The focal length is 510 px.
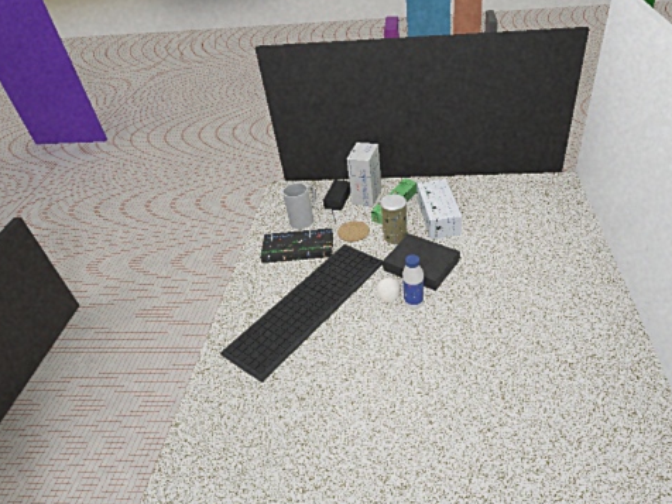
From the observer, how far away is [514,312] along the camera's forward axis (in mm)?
1120

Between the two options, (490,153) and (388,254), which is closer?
(388,254)

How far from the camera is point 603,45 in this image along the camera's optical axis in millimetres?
1264

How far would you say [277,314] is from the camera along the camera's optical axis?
1.192 m

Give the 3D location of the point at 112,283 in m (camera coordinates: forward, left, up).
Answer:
(2.531, 1.064, -0.149)

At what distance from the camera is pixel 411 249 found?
127.9 cm

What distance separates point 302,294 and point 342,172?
742mm

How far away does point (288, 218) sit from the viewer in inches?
57.48

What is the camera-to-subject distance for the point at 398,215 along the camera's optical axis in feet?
4.228

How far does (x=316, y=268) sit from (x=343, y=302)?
13.5 centimetres

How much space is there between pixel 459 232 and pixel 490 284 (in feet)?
0.654

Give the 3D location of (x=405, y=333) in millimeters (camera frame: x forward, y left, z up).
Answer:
(1117, -155, -181)

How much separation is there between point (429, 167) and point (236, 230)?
128.1 centimetres

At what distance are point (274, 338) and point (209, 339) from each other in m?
0.158

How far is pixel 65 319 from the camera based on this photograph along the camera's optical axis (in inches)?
91.93

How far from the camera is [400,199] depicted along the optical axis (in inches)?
51.09

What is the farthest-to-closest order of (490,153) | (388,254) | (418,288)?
(490,153)
(388,254)
(418,288)

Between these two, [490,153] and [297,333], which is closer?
[297,333]

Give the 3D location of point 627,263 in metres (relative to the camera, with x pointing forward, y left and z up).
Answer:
(1.126, -0.672, -0.026)

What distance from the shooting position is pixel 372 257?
1.301m

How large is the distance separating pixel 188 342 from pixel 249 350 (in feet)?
3.755

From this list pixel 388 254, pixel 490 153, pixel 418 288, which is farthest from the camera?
pixel 490 153

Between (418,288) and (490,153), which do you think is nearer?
(418,288)
